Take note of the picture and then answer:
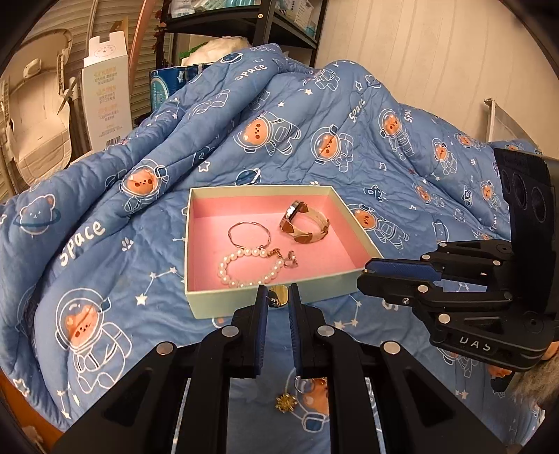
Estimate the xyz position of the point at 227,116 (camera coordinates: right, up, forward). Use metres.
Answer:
(-0.084, 0.194, 0.304)

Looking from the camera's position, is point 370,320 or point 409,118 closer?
point 370,320

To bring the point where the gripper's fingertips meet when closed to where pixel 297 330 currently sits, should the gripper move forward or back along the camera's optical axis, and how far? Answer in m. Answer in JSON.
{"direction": "back", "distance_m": 0.048}

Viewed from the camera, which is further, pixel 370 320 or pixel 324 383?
pixel 370 320

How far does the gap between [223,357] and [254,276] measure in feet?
0.537

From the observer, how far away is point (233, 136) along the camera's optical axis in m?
0.326

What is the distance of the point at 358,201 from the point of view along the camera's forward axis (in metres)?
0.372

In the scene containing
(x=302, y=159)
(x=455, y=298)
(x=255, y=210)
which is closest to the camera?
(x=455, y=298)

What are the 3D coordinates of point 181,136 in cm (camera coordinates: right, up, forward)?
(-14.5, 14.5, 26.9)

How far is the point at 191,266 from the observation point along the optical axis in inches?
7.94

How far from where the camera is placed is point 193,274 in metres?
0.202

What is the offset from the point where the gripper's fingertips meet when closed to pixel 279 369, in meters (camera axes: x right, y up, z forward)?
(0.001, -0.082, 0.029)

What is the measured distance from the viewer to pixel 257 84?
329mm

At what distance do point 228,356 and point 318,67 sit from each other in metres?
1.487

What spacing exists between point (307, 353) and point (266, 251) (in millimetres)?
183

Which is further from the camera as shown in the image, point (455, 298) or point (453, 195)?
point (453, 195)

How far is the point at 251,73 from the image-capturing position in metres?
0.322

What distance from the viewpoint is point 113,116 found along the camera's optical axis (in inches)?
12.71

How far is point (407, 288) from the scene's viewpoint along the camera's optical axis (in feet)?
0.380

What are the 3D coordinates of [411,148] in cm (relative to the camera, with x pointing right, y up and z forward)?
(32.9, 21.5, 42.9)

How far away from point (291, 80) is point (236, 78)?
0.376 feet

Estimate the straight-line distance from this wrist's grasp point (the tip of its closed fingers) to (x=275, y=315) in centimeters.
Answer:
8.1

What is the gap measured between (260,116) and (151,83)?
38.3cm

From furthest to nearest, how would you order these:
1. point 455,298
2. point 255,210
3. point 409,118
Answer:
point 409,118
point 255,210
point 455,298

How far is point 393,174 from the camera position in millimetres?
444

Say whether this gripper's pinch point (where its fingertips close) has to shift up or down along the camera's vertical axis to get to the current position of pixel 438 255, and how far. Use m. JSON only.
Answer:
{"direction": "up", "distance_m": 0.019}

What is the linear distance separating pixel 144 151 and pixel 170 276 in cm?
20.0
